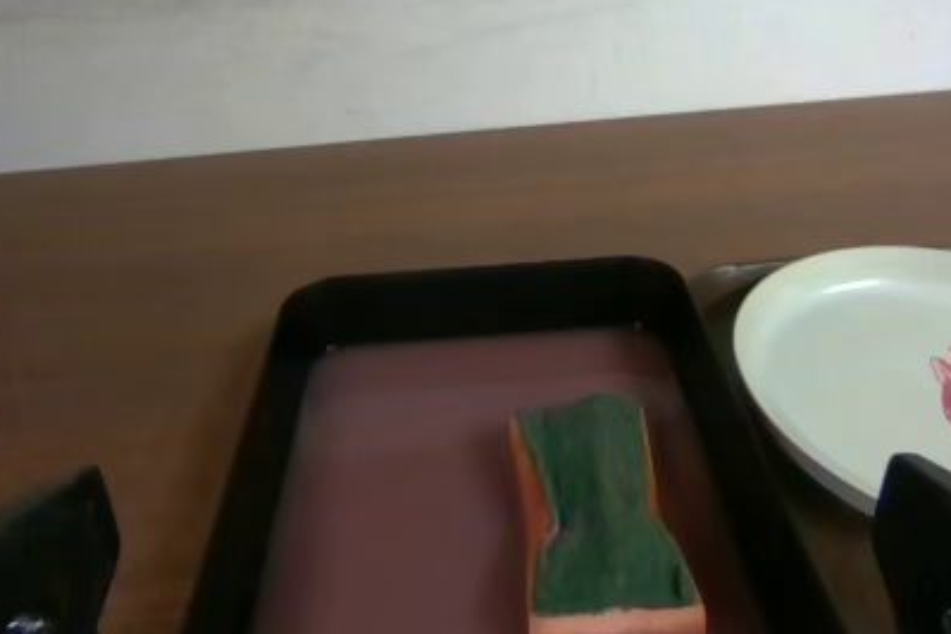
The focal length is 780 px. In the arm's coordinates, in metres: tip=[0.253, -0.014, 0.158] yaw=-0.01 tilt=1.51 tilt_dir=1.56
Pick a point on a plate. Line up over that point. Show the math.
Plate: pixel (930, 353)
Spot straight below the gripper: below the picture
Gap right in the picture ≈ 0.195 m
Gap up in the picture ≈ 0.217 m
Picture right, in the arm's axes = (cos(yaw), sin(yaw)) = (cos(-0.01), sin(-0.01)) = (1.000, -0.010)
Picture up, in the arm's axes = (-sin(yaw), cos(yaw)) = (0.010, 1.000)
Move = gap right * picture right + gap up * picture up = 0.195 * (1.000, -0.010) + 0.217 * (0.010, 1.000) = (0.197, 0.215) m
New position = tip + move = (0.253, -0.014) + (0.197, 0.215) = (0.450, 0.201) m
Distance to move = sqrt(0.197^2 + 0.215^2) = 0.292 m
Lined up before the move (within 0.02 m)? 0.292 >= 0.02, so no
